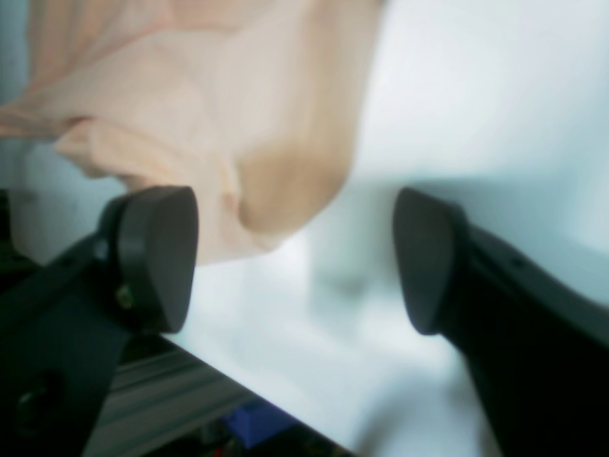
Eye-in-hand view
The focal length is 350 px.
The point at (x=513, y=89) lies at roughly 0.102 meters from the camera.
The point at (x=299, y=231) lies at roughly 0.163 meters from the camera.
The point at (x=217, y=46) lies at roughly 0.189 meters from the camera.
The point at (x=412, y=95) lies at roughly 0.122 meters from the camera.
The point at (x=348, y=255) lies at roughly 0.146 meters from the camera.
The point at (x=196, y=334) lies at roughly 0.231 meters from the camera.
